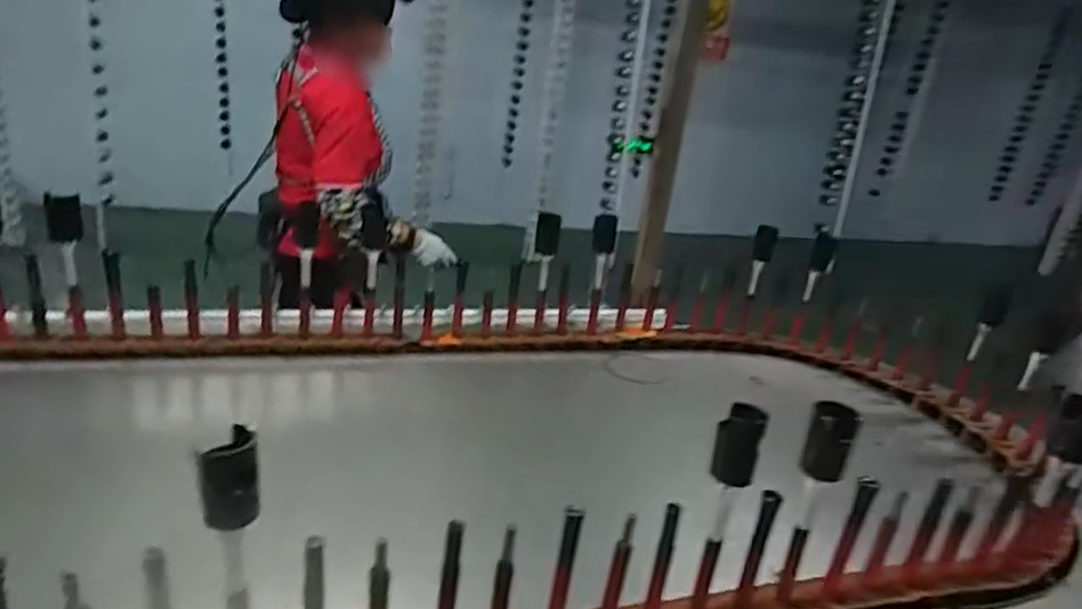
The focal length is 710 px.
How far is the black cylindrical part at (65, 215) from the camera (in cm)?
101.5
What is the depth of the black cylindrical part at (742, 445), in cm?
64.2
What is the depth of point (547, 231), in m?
1.22
